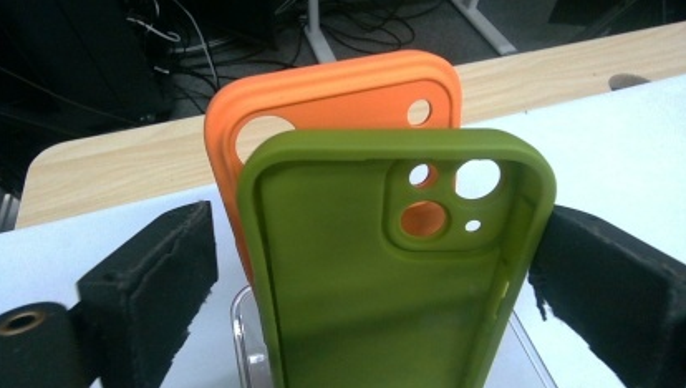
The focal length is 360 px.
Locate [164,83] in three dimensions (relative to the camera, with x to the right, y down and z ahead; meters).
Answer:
(-0.637, -0.395, 1.272)

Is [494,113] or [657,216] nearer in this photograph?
[657,216]

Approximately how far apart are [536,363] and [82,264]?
270mm

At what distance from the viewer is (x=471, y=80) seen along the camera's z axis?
362mm

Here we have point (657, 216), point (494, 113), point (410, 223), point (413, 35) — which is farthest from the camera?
point (413, 35)

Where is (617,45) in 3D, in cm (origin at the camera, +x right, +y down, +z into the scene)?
(30.5, -16.5, 39.8)

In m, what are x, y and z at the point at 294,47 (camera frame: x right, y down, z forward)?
(-0.204, -0.613, 1.496)

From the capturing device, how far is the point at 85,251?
0.737 feet

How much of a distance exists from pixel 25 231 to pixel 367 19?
1657 mm

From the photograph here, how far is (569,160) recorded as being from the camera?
0.889ft

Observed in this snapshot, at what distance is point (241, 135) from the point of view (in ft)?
1.040

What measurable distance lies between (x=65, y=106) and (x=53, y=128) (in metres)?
0.074

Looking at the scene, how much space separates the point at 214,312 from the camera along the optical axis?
208 millimetres

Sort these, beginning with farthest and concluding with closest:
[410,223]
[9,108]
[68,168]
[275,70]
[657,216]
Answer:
[275,70]
[9,108]
[68,168]
[657,216]
[410,223]

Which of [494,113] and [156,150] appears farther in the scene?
[494,113]

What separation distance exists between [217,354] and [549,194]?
18.6cm

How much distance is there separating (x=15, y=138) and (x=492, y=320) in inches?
50.68

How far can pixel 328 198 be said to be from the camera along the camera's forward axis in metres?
0.081

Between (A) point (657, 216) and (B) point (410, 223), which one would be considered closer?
(B) point (410, 223)

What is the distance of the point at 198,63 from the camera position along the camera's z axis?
139.7 centimetres

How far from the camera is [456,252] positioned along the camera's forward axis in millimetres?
91

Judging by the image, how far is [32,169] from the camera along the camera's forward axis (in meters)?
0.280
